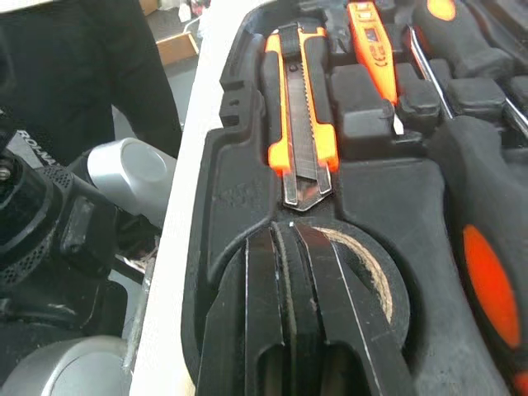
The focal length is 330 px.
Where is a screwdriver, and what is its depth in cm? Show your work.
Location: (373, 47)
Opposite edges: (357, 58), (392, 51)
Span in pixels = √((392 − 357)² + (58 − 51)²) = 36 px
Actual span ≈ 1.7 cm
Distance from the camera = focal length × actual span / span in pixels = 330 × 1.7 / 36 = 15.6 cm
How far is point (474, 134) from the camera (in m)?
0.105
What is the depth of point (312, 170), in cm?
12.3
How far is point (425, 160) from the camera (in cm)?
10.5
